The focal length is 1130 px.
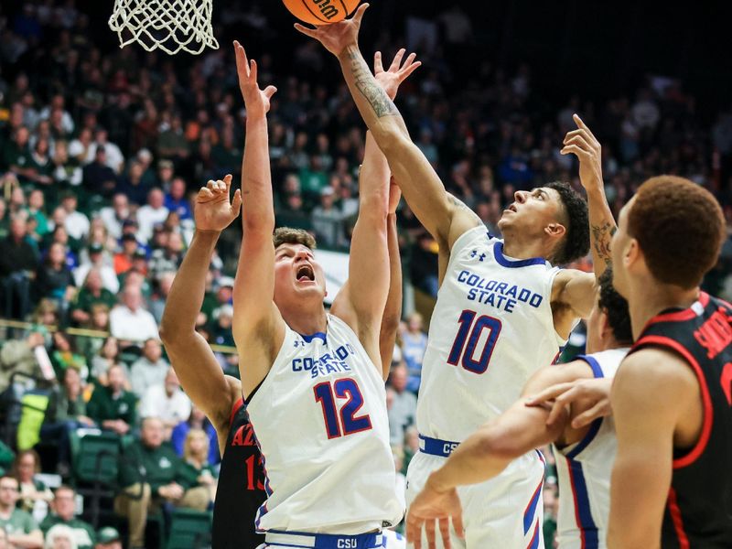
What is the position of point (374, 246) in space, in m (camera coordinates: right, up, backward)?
(0.04, 0.13, -5.38)

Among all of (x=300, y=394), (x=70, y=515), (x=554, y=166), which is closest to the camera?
(x=300, y=394)

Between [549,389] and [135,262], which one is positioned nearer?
[549,389]

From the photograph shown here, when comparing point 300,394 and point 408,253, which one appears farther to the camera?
point 408,253

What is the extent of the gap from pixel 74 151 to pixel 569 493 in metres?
13.1

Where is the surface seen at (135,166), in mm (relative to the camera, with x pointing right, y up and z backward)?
(-3188, 1502, -15625)

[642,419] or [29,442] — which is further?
[29,442]

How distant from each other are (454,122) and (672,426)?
786 inches

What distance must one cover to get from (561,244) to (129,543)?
6.70m

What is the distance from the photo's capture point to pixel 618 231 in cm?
345

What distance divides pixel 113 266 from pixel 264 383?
9309 mm

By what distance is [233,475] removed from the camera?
532cm

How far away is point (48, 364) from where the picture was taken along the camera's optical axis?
11875 millimetres

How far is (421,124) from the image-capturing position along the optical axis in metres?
21.8

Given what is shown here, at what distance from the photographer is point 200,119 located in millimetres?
17938

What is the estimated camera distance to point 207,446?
11445 mm

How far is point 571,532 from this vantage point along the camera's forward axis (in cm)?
375

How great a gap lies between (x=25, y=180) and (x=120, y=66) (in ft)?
12.7

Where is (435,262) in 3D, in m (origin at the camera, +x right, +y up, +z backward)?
(1.09, 0.19, -17.52)

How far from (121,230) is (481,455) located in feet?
38.7

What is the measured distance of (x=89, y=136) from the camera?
15797 mm

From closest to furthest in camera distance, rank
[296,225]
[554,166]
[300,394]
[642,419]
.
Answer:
[642,419] → [300,394] → [296,225] → [554,166]

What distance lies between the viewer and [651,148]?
24406mm
